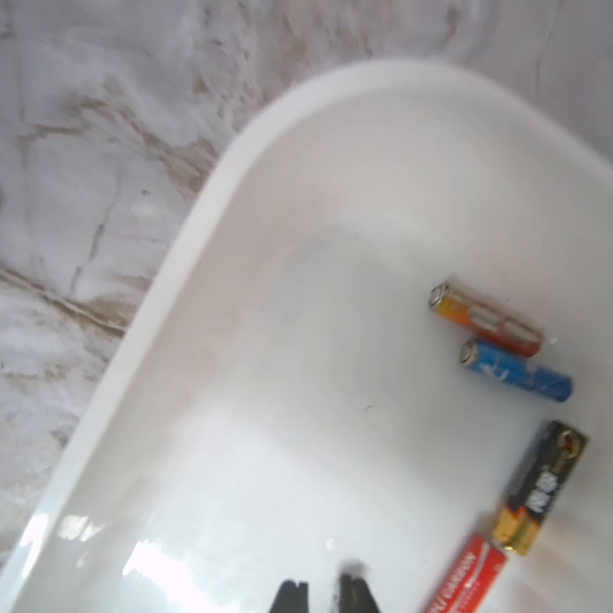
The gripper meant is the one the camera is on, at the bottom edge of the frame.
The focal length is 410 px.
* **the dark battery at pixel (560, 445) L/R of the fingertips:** Right.
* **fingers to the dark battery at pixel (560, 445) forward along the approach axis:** 6.5 centimetres.
